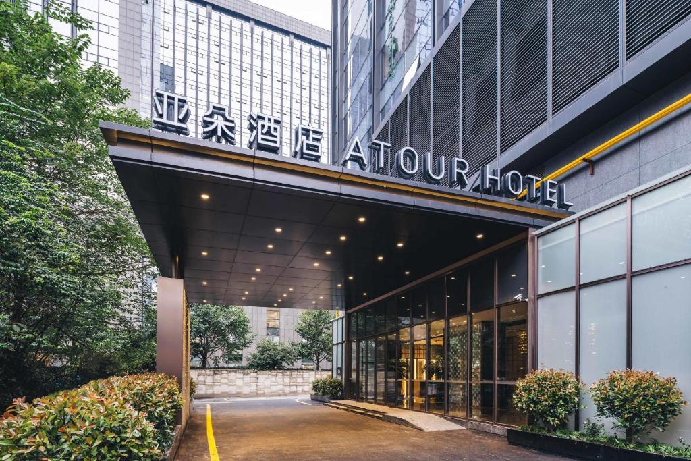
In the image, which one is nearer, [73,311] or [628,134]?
[628,134]

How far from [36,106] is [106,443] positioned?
18.6 meters

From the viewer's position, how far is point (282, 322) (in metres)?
65.6

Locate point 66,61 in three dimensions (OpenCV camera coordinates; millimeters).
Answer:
(-11115, -6747, 19156)

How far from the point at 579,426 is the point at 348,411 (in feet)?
44.7

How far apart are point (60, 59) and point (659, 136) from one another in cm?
2063

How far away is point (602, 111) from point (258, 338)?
57695 mm

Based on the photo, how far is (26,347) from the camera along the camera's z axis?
17.8 metres

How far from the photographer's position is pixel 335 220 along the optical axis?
12156mm

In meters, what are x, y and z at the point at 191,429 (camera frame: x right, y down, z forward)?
(-4.86, 6.28, 15.16)

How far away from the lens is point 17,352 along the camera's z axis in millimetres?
17297

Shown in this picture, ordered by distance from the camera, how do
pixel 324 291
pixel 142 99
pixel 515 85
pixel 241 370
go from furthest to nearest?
pixel 142 99 > pixel 241 370 > pixel 324 291 > pixel 515 85

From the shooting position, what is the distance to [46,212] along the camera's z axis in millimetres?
14484

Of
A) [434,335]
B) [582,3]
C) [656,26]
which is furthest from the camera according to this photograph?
[434,335]

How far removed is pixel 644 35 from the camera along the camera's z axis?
35.2 feet

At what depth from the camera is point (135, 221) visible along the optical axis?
24375 millimetres

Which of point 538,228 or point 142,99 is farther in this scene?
point 142,99

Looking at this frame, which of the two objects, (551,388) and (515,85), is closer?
(551,388)

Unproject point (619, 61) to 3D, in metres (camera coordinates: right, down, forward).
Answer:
(6.41, -3.94, 11.23)

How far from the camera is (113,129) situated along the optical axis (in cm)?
845

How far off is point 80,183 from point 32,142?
15.0 ft

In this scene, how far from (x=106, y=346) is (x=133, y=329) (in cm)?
277

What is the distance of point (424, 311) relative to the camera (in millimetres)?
19828
